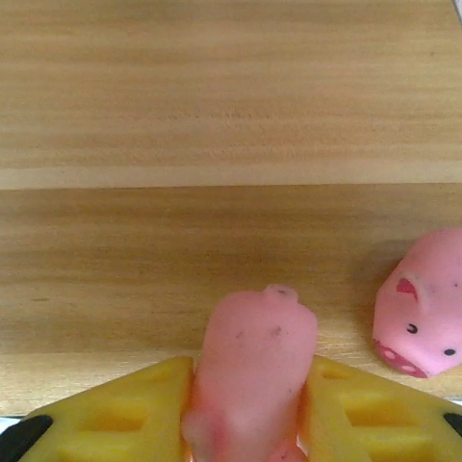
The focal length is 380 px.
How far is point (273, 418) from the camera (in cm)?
7.2
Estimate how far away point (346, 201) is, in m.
0.15
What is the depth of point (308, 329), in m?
0.08
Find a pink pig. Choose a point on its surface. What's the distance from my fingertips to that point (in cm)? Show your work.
Where the fingertips would meet: pixel (244, 375), depth ≈ 9.3 cm
Pink pig: pixel (440, 298), depth ≈ 10.7 cm
Ahead = object depth − fingertip depth = 10.7 − 9.3 = 1.4 cm
Right of the fingertips ≈ 5.6 cm
Down from the fingertips ≈ -1.6 cm
Total distance = √(ahead² + right² + down²) = √(1.4² + 5.6² + (-1.6)²) = 6.0 cm
